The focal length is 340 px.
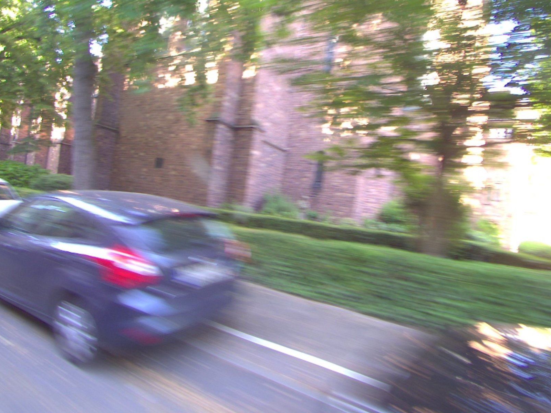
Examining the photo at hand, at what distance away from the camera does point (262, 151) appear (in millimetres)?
18842

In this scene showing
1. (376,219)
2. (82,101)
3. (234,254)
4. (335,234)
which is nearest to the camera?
(234,254)

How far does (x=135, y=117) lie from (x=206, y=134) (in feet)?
24.5

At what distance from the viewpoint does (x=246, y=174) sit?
16.1 metres

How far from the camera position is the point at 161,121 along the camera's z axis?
19604mm

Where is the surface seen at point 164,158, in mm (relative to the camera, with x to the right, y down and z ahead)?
(-6238, -2560, 19257)

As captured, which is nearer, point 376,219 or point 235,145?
point 235,145

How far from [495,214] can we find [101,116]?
31.9 m

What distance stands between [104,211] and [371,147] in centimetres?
678

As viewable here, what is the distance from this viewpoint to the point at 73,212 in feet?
11.4

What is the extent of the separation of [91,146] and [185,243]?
29.5 feet

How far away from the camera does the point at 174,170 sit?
61.5ft

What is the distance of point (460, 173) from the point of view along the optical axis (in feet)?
28.5

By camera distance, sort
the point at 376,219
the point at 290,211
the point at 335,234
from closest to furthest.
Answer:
the point at 335,234, the point at 290,211, the point at 376,219

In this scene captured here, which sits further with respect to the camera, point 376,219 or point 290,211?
point 376,219

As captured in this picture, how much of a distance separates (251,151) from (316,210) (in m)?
5.43

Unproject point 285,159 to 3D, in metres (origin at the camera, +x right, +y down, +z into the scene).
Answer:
(0.61, -2.76, 20.67)

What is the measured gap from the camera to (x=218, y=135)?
15.8 metres

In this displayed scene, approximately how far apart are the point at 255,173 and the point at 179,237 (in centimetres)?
1335

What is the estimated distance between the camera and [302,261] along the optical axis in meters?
5.53

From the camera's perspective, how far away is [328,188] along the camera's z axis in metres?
19.1

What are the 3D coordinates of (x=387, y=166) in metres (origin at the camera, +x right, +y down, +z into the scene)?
(3.17, -1.08, 9.56)

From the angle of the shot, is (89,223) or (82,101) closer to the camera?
(89,223)
